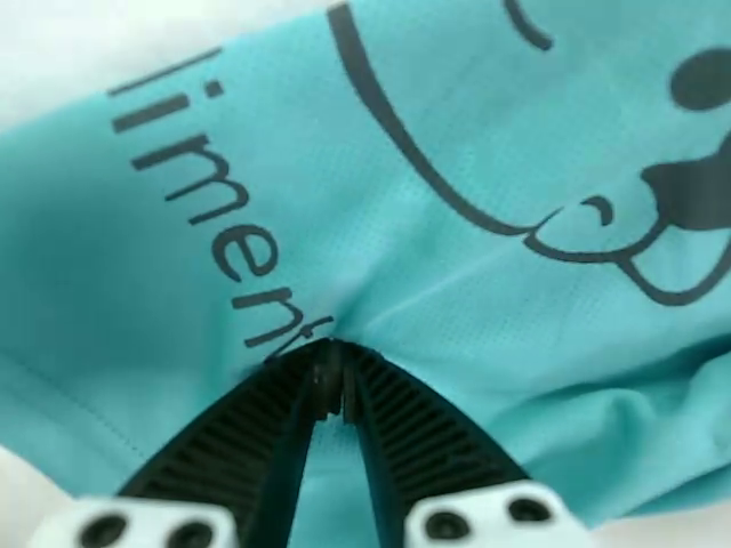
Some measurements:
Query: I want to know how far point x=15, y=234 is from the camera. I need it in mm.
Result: 103 mm.
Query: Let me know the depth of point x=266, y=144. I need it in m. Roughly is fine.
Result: 0.10 m.
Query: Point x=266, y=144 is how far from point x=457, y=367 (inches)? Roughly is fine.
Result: 3 in.
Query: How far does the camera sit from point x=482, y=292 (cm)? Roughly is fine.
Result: 12 cm.
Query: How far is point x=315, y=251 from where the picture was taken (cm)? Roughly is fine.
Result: 11 cm.
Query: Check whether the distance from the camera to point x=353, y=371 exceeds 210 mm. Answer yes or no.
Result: No.
